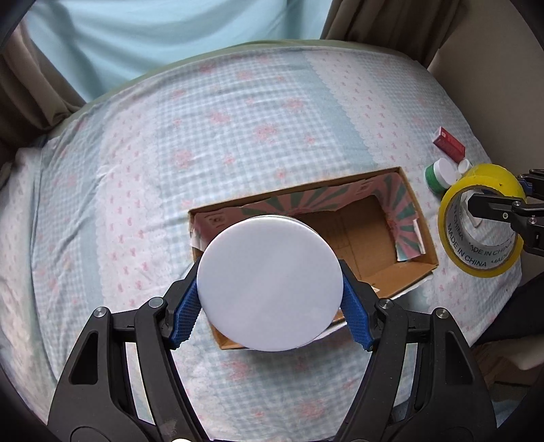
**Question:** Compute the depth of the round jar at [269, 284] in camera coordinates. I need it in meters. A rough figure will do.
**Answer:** 0.09

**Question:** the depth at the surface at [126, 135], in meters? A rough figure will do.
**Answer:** 0.40

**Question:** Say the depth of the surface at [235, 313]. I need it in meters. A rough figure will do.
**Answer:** 0.09

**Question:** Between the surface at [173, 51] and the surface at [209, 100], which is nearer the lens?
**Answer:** surface at [209, 100]

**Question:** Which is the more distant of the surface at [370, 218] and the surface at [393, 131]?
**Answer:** surface at [393, 131]

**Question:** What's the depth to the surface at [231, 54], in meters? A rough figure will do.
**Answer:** 0.48

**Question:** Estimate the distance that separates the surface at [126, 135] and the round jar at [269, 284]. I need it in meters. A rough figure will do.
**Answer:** 0.52

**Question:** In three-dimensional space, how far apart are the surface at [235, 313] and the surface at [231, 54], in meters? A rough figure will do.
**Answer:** 0.64

